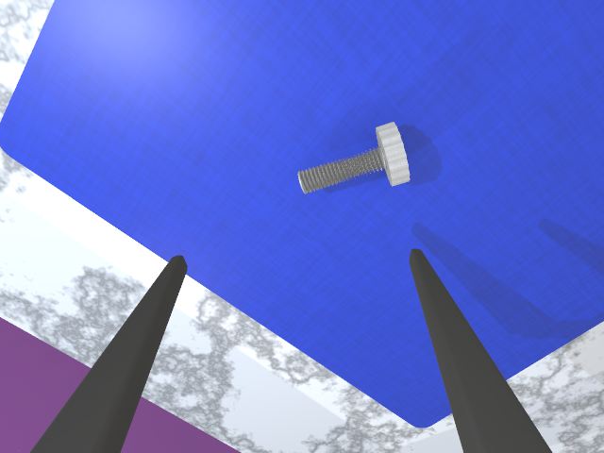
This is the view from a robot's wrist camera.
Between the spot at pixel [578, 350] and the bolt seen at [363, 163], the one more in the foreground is the bolt seen at [363, 163].
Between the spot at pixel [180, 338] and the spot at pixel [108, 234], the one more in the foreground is the spot at pixel [108, 234].
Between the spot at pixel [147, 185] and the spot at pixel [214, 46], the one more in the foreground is the spot at pixel [214, 46].
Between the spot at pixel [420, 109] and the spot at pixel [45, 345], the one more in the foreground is the spot at pixel [420, 109].
